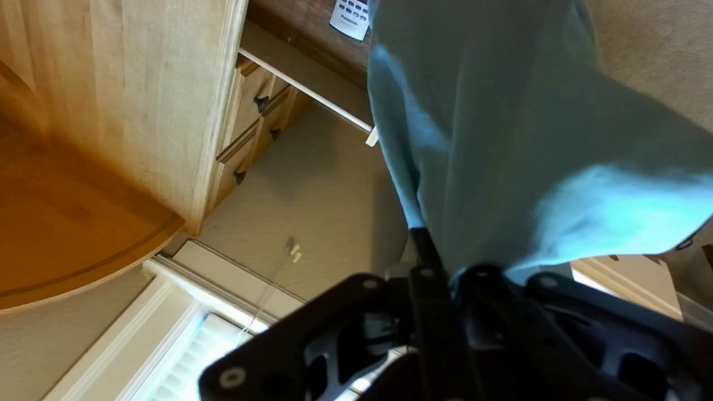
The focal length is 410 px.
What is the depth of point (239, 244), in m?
0.851
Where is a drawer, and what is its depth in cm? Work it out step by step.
Position in the image: (236, 156)
Edge pixels: (211, 197), (258, 121)
Apparent size = sqrt((258 - 211)**2 + (197 - 121)**2) = 89 px
Physical size ~ 16.9 cm
Distance from the camera = focal length * physical size / apparent size = 410 * 16.9 / 89 = 77.9 cm
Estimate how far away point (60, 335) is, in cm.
64.6
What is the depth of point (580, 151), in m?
0.132
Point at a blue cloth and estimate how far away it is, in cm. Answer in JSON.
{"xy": [550, 169], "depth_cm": 13.2}
